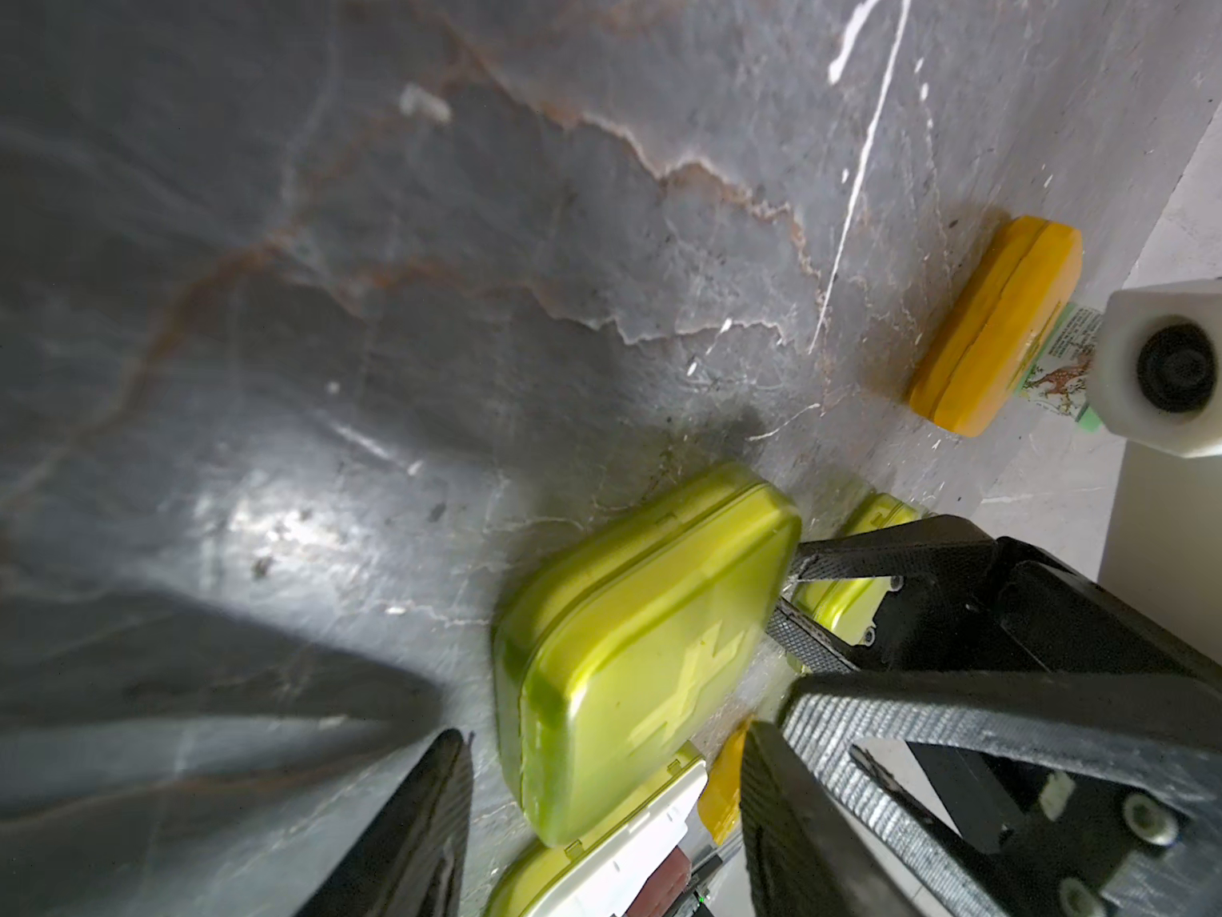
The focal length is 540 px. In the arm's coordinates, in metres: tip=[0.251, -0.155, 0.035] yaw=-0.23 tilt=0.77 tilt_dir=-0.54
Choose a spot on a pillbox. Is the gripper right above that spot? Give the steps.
Pillbox: at (638, 658)
Spot straight below the gripper: (598, 753)
Gap right in the picture ≈ 0.010 m
Gap up in the picture ≈ 0.018 m
Picture right, in the arm's axes = (cos(yaw), sin(yaw)) = (cos(-0.23), sin(-0.23)) = (0.974, -0.228)
Picture up, in the arm's axes = (-sin(yaw), cos(yaw)) = (0.228, 0.974)
Move = gap right × picture right + gap up × picture up = 0.010 × (0.974, -0.228) + 0.018 × (0.228, 0.974) = (0.014, 0.015) m
Target = tip + move = (0.251, -0.155) + (0.014, 0.015) = (0.265, -0.140) m
Length of the move = √(0.014² + 0.015²) = 0.021 m
Lined up (within 0.02 m)? 0.021 ≥ 0.02, so no
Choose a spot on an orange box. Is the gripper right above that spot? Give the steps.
Orange box: at (996, 324)
Spot straight below the gripper: (598, 753)
Gap right in the picture ≈ 0.177 m
Gap up in the picture ≈ 0.020 m
Picture right, in the arm's axes = (cos(yaw), sin(yaw)) = (cos(-0.23), sin(-0.23)) = (0.974, -0.228)
Picture up, in the arm's axes = (-sin(yaw), cos(yaw)) = (0.228, 0.974)
Move = gap right × picture right + gap up × picture up = 0.177 × (0.974, -0.228) + 0.020 × (0.228, 0.974) = (0.177, -0.021) m
Target = tip + move = (0.251, -0.155) + (0.177, -0.021) = (0.428, -0.176) m
Length of the move = √(0.177² + (-0.021)²) = 0.178 m
Lined up (within 0.02 m)? 0.178 ≥ 0.02, so no
